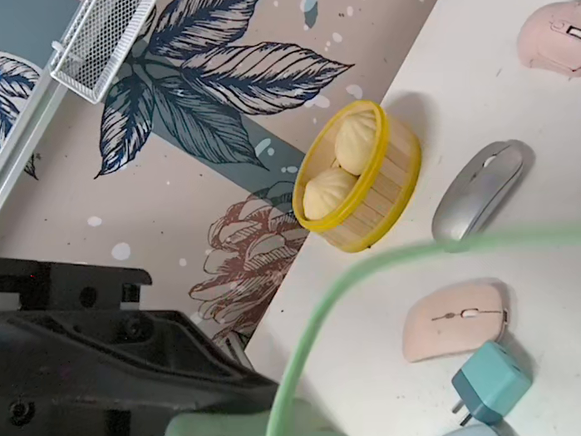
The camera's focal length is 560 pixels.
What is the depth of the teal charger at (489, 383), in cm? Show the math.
Physical size ≈ 5.0 cm
Edge pixels: (466, 410), (513, 358)
Apparent size = sqrt((513 - 466)^2 + (410 - 358)^2) = 70 px
Depth = focal length * physical size / apparent size = 560 * 5.0 / 70 = 40.0 cm
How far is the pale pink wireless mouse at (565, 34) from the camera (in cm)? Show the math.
Physical size ≈ 6.1 cm
Edge pixels: (557, 71), (573, 1)
Apparent size = sqrt((573 - 557)^2 + (71 - 1)^2) = 72 px
Depth = focal length * physical size / apparent size = 560 * 6.1 / 72 = 47.4 cm
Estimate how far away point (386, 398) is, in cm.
53.3
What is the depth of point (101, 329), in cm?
17.3
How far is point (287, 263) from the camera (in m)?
0.858
